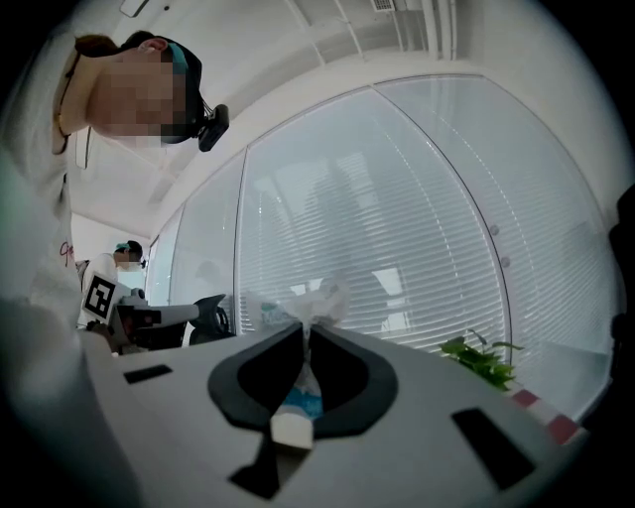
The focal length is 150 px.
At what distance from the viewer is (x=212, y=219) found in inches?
38.25

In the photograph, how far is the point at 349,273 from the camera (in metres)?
0.509

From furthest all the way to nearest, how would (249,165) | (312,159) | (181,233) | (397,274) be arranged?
(181,233), (249,165), (312,159), (397,274)

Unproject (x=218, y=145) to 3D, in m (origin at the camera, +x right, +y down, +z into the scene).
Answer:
(-1.149, -1.297, 1.400)

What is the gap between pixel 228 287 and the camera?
72.8cm

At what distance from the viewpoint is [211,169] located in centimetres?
126.2

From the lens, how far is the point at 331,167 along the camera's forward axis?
25.32 inches

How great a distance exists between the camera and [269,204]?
0.754m

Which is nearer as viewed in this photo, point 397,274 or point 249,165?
point 397,274

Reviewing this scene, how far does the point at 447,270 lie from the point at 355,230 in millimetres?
338

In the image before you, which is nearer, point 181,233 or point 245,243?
point 245,243

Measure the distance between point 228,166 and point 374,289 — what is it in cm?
143.9

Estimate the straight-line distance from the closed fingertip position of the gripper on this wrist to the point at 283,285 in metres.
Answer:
0.526

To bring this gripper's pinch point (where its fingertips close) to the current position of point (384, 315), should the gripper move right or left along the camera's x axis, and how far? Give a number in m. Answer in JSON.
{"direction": "right", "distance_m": 0.232}

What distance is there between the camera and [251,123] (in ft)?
3.874

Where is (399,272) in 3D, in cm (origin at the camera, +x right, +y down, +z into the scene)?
(27.5, 6.4, 44.0)

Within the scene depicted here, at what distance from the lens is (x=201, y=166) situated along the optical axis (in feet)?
4.801

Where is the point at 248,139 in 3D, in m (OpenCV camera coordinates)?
(-0.579, -1.004, 1.081)

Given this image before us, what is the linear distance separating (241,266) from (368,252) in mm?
620

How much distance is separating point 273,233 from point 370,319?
0.548m

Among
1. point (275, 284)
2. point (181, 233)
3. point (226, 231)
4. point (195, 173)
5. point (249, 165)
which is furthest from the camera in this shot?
point (195, 173)

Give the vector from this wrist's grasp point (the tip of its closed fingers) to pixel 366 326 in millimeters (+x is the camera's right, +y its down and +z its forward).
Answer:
(179, 191, 337)

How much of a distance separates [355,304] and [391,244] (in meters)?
0.234

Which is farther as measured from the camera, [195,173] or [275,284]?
[195,173]

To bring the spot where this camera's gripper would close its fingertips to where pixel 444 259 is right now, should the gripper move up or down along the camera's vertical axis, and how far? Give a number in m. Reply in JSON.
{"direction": "up", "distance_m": 0.030}

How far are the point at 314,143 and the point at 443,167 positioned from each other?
0.653 metres

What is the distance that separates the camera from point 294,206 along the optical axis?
67.8cm
